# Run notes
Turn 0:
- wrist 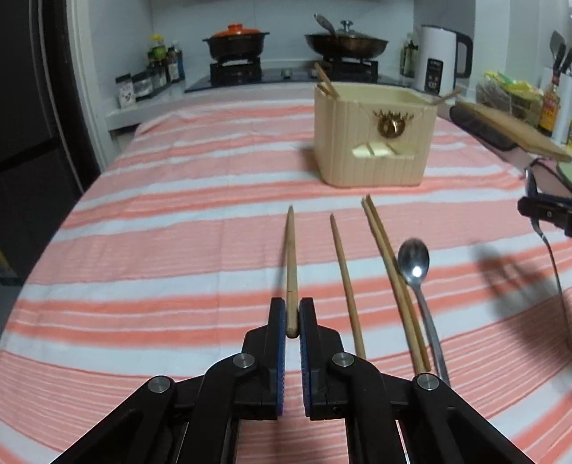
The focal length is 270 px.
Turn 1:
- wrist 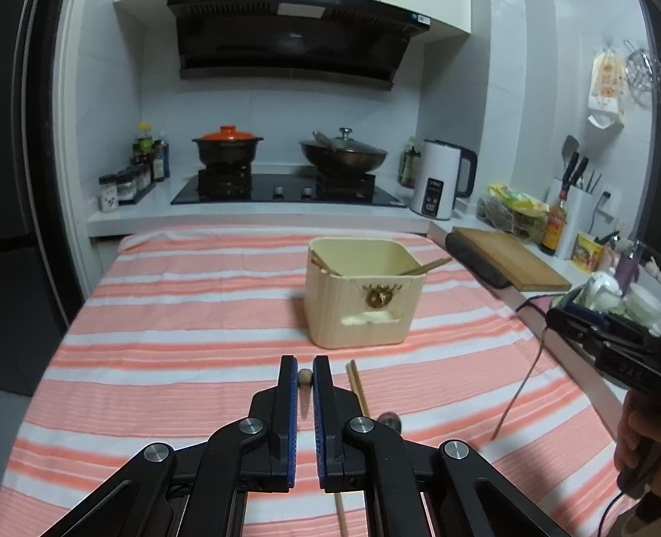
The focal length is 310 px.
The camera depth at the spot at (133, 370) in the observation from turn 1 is 34 centimeters.
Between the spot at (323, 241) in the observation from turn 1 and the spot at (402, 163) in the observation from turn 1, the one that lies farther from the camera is the spot at (402, 163) in the observation from turn 1.
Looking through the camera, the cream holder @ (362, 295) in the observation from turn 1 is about 41 centimeters away.
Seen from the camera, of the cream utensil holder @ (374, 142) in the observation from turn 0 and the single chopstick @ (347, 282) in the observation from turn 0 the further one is the cream utensil holder.
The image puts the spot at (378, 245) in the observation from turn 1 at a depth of 52 centimeters.
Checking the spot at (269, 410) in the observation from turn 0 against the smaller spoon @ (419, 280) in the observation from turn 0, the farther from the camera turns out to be the smaller spoon @ (419, 280) in the observation from turn 0.
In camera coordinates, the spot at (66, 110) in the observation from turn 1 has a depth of 47 centimeters.
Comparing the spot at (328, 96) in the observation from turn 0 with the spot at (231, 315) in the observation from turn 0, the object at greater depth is the spot at (328, 96) in the observation from turn 0.
